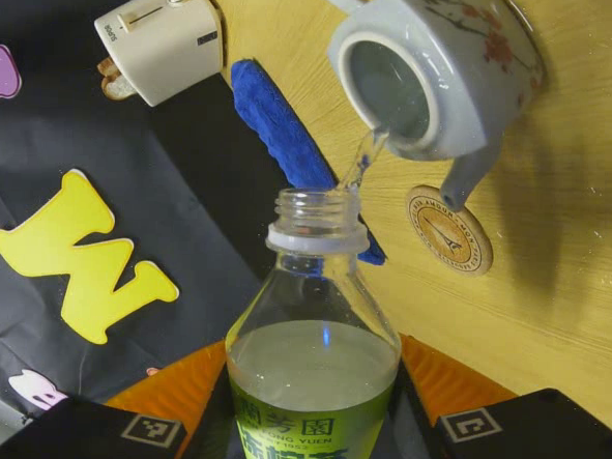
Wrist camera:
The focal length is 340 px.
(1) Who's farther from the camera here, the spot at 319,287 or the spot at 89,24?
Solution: the spot at 89,24
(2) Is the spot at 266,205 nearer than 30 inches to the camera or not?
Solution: yep
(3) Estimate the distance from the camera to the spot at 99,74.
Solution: 17.1 inches
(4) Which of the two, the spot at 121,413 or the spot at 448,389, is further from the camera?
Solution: the spot at 448,389
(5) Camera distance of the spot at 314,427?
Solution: 3.4 inches
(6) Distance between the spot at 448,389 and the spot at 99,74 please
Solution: 25.5 inches
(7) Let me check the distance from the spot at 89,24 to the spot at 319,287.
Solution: 25.5 inches
